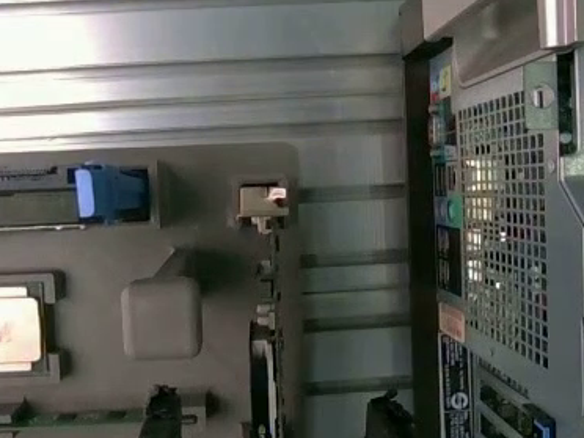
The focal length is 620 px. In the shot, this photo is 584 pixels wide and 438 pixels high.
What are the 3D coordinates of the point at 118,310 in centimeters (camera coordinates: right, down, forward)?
(-10.4, 5.5, 36.5)

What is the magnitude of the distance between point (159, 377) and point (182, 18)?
217 mm

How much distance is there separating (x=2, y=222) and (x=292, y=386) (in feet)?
0.725

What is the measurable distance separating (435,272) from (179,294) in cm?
19.0

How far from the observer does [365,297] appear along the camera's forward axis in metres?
0.386

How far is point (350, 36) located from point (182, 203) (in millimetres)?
142

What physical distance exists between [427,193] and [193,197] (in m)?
0.138

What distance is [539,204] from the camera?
0.817ft

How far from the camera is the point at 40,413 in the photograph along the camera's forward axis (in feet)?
1.185

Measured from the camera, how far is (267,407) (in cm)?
30.1

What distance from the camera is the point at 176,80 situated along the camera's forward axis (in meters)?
0.369

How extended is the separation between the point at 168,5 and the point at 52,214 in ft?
0.652

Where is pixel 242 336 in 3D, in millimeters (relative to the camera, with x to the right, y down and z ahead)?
(-30, 72, 374)

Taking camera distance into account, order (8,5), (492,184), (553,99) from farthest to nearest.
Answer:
(8,5) > (492,184) > (553,99)

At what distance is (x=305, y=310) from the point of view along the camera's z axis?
0.384 meters

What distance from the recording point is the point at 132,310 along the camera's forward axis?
0.227m

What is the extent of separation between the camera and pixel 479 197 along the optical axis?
307 mm

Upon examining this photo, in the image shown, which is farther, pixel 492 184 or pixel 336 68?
pixel 336 68

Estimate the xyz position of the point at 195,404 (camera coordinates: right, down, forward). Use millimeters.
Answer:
(-56, 107, 353)

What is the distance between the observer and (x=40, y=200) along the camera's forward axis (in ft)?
0.698

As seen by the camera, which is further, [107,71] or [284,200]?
[107,71]

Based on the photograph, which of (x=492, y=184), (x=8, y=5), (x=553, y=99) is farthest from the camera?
(x=8, y=5)

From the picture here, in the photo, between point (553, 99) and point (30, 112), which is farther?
point (30, 112)
